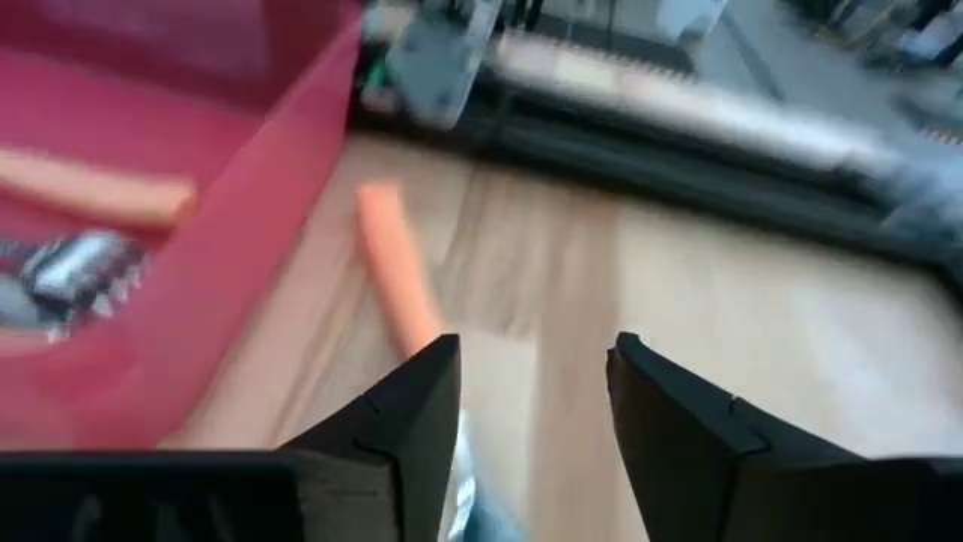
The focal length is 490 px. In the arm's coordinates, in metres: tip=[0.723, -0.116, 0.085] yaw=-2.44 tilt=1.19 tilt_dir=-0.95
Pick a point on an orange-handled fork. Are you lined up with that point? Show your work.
Orange-handled fork: at (394, 282)
Spot straight below the gripper: (473, 482)
Gap right in the picture ≈ -0.036 m
Gap up in the picture ≈ 0.071 m
Picture right, in the arm's axes = (cos(yaw), sin(yaw)) = (cos(-2.44), sin(-2.44)) = (-0.764, -0.645)
Picture up, in the arm's axes = (-sin(yaw), cos(yaw)) = (0.645, -0.764)
Move = gap right × picture right + gap up × picture up = -0.036 × (-0.764, -0.645) + 0.071 × (0.645, -0.764) = (0.073, -0.031) m
Target = tip + move = (0.723, -0.116) + (0.073, -0.031) = (0.796, -0.147) m
Distance to move = √(0.073² + (-0.031)²) = 0.079 m
Lined up (within 0.02 m)? 0.079 ≥ 0.02, so no
